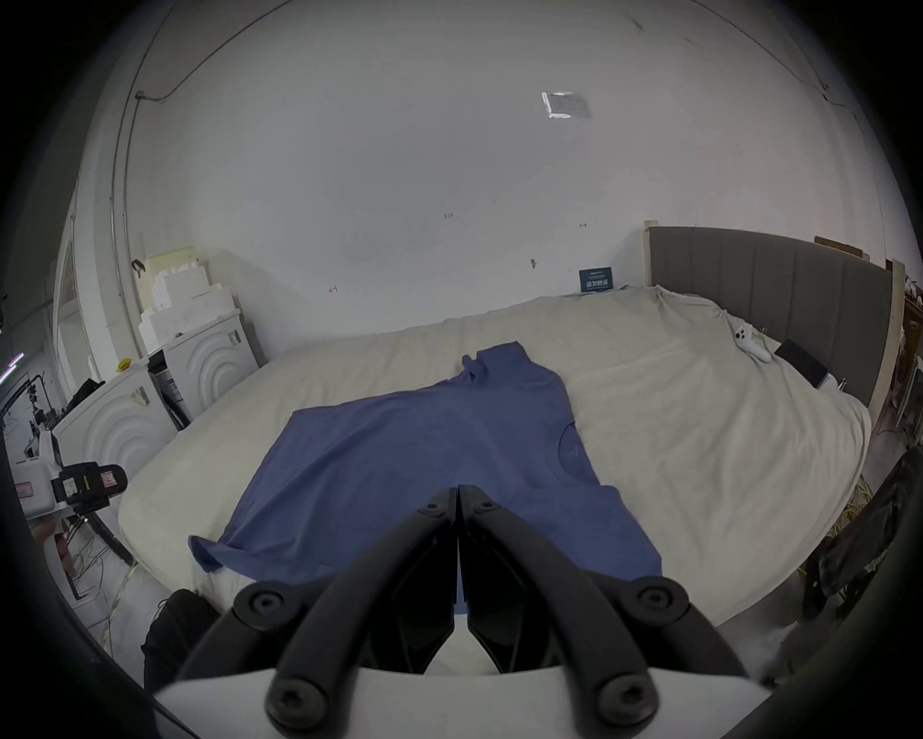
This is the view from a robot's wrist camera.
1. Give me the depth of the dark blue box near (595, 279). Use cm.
119.3 centimetres
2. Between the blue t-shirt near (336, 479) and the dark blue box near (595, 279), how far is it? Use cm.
132.9 centimetres
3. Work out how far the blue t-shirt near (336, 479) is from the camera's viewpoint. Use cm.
40.1 centimetres
